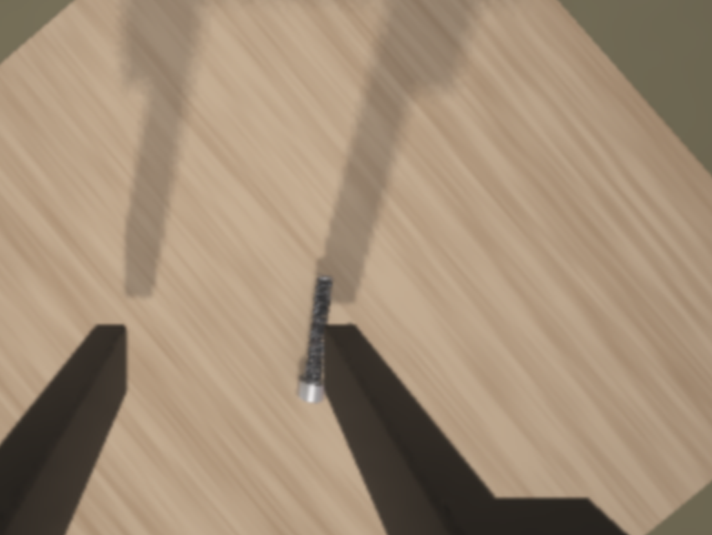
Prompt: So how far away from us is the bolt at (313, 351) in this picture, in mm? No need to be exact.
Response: 184

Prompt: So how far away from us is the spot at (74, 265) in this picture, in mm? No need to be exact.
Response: 169

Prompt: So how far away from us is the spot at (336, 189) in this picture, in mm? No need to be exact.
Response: 183

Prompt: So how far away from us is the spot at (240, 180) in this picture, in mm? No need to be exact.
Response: 176

